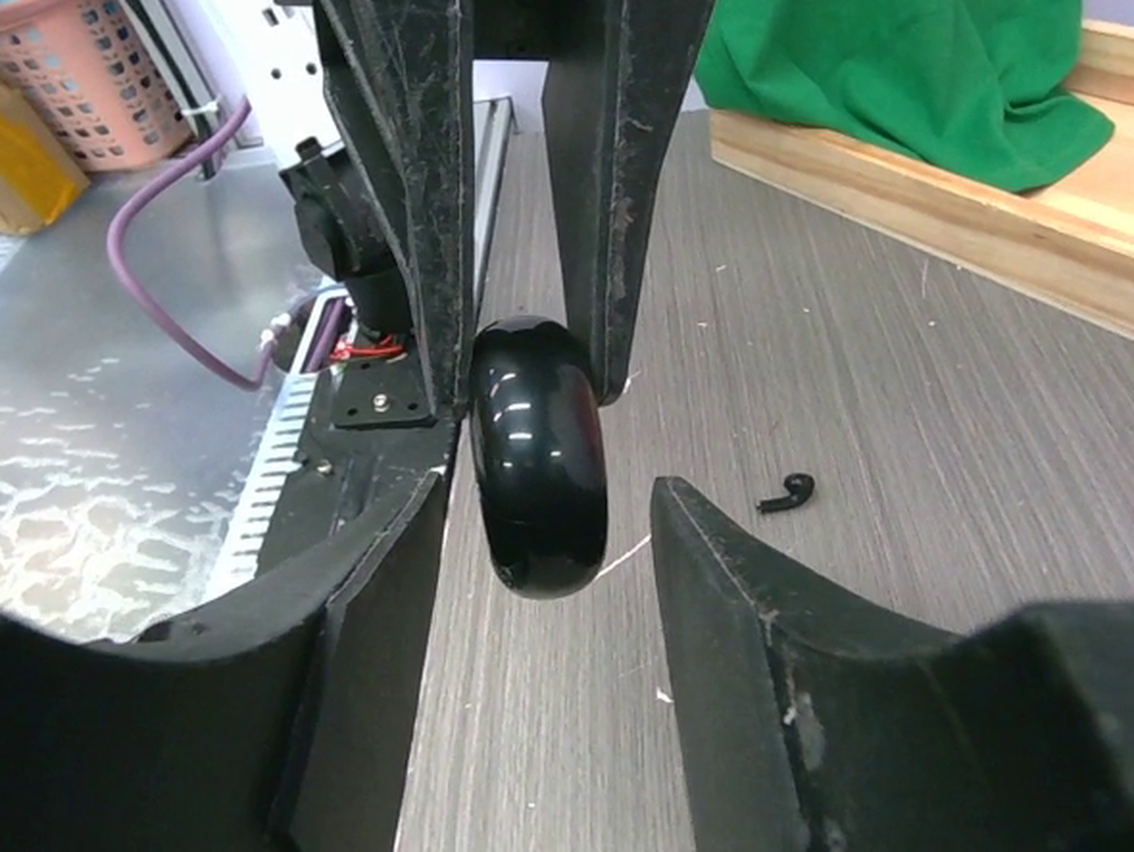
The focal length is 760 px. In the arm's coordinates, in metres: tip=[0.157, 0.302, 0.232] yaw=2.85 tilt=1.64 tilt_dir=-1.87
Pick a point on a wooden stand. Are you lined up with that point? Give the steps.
Wooden stand: at (1090, 245)
Where the gripper would land if it went straight down: (545, 489)
Offset right in the picture ≈ 0.272 m
Offset up in the picture ≈ 0.250 m
Picture right, in the arm's axes = (cos(yaw), sin(yaw)) = (cos(2.85), sin(2.85)) = (-0.958, 0.287)
Picture up, in the arm's axes = (-sin(yaw), cos(yaw)) = (-0.287, -0.958)
Move = offset right × picture right + offset up × picture up = 0.272 × (-0.958, 0.287) + 0.250 × (-0.287, -0.958) = (-0.332, -0.161) m
New position = tip + move = (0.157, 0.302) + (-0.332, -0.161) = (-0.175, 0.141) m
Length of the move = √((-0.332)² + (-0.161)²) = 0.369 m
Lined up (within 0.02 m)? 0.369 ≥ 0.02, so no
